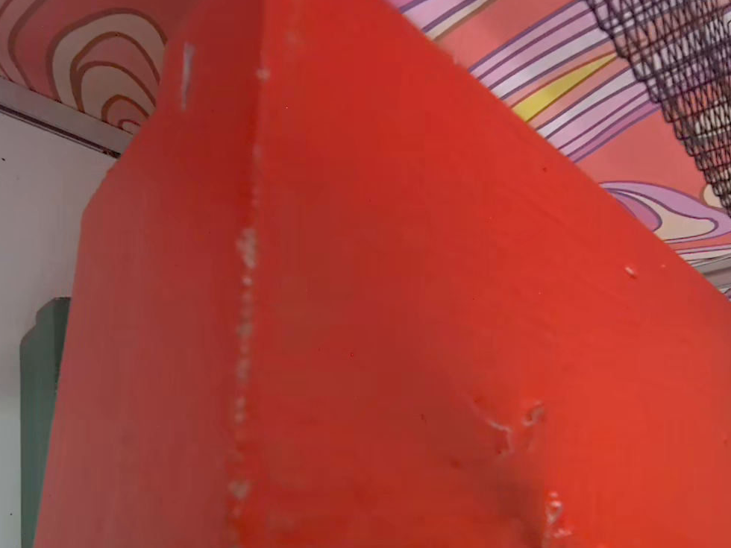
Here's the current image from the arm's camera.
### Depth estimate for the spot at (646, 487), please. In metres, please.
0.140 metres

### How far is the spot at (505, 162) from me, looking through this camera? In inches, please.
4.8 inches

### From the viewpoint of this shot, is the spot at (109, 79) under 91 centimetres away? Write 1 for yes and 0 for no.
1

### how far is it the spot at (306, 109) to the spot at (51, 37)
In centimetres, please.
38.3 centimetres

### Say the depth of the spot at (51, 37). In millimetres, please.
368 millimetres

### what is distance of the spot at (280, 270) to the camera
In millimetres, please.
71 millimetres

